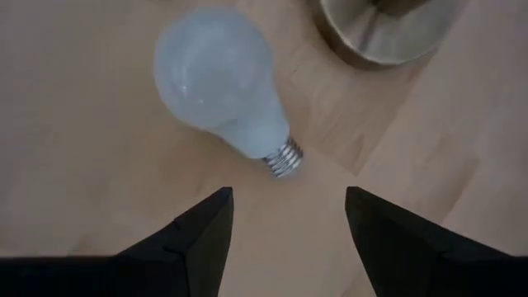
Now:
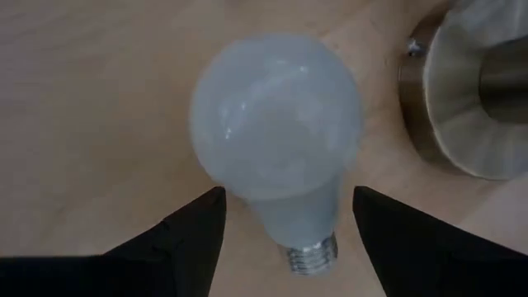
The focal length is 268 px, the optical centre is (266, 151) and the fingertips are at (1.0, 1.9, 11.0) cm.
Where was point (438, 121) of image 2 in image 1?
[346, 34]
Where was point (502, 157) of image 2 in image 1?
[411, 41]
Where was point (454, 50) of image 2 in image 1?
out of view
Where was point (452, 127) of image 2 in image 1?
[359, 33]
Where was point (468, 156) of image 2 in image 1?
[386, 51]
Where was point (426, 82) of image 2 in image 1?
[326, 8]
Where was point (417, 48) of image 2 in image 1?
out of view
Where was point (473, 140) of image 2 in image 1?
[387, 38]
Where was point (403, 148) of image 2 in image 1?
[335, 65]
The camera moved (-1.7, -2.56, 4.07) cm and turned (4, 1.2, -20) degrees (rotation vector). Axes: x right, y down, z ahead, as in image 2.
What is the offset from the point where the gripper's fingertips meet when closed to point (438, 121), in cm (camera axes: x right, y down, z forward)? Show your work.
In image 1: (346, 34)
Lens distortion: small
Without the rotation = (346, 34) rotated by (-4, -1.2, 20) degrees = (369, 88)
Parallax in x = 369 - 438 = -69 px
Pixels from centre = 369 - 266 = 103 px
Depth = (focal length * move right - pixels from centre * move ahead) / parallax = (268 * (-1.7) - 103 * 4.07) / (-69) = (-455.6 - 419.21) / (-69) = -874.81 / (-69) = 12.7 cm
Right of the camera ~ 8.3 cm
Down from the camera ~ -1.4 cm
From the fingertips = (right, down, depth) - fingertips = (8.3, -1.4, 12.7) - (1.0, 1.9, 11.0) = (7.3, -3.3, 1.7) cm
Between the fingers? no
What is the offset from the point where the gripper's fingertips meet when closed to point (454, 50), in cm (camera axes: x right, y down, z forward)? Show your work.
In image 1: out of view, so can't triangulate
Estimated depth ~ 12.3 cm
Right of the camera ~ 8.8 cm
Down from the camera ~ -4.7 cm
From the fingertips = (right, down, depth) - fingertips = (8.8, -4.7, 12.3) - (1.0, 1.9, 11.0) = (7.8, -6.6, 1.3) cm
Between the fingers? no
